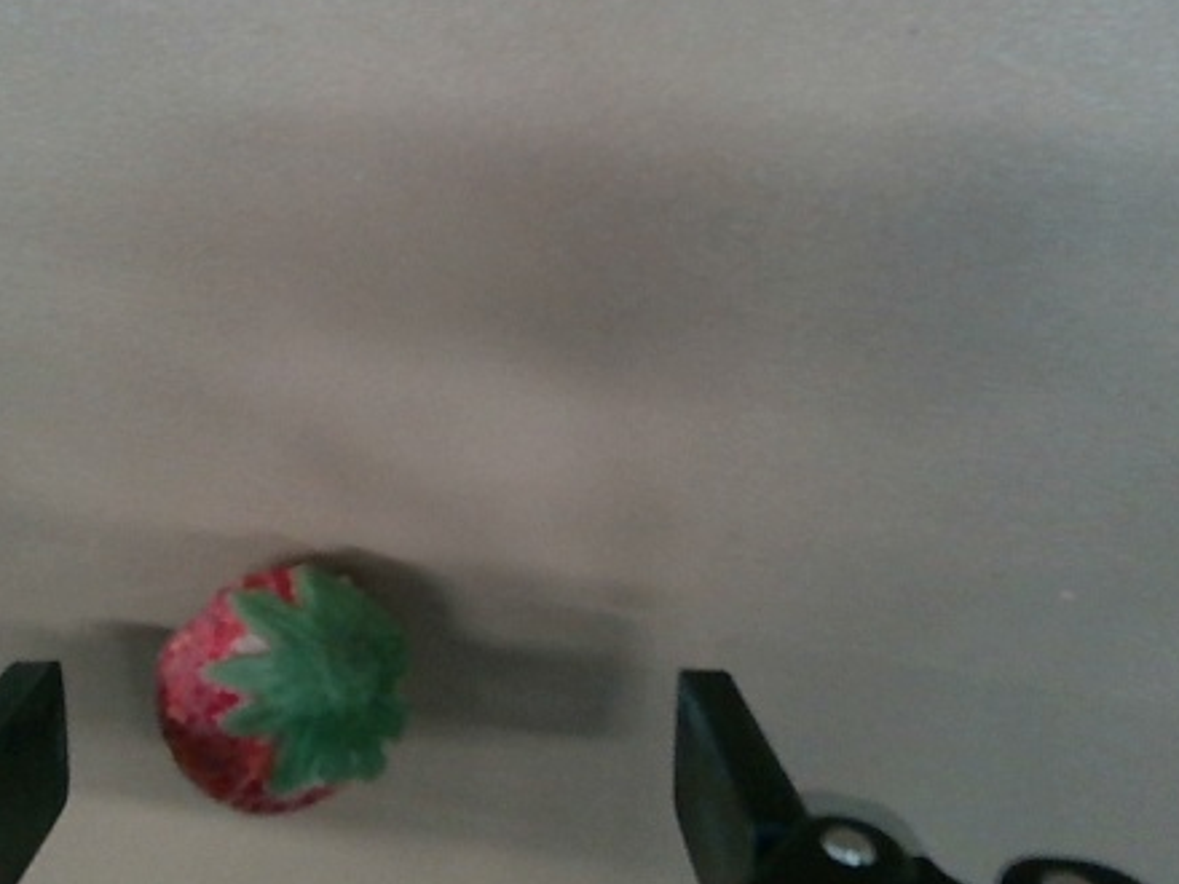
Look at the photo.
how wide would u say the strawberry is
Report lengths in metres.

About 0.034 m.

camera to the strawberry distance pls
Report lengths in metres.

About 0.134 m.

